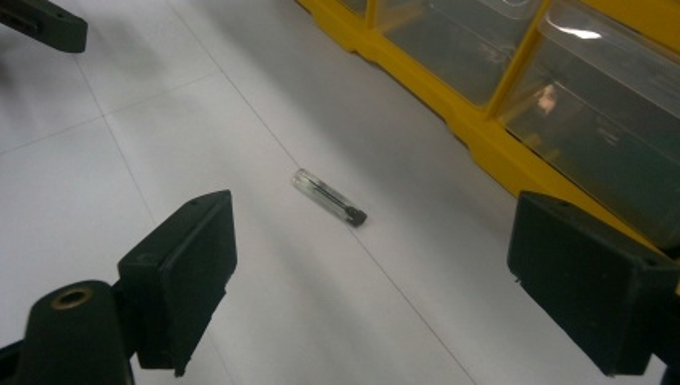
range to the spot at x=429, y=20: 22.8 cm
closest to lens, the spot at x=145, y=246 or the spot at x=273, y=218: the spot at x=145, y=246
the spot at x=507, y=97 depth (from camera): 20.5 cm
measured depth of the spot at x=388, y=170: 23.2 cm
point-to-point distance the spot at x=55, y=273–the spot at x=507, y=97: 27.2 cm
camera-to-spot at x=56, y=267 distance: 18.8 cm
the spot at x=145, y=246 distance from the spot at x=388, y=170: 18.0 cm
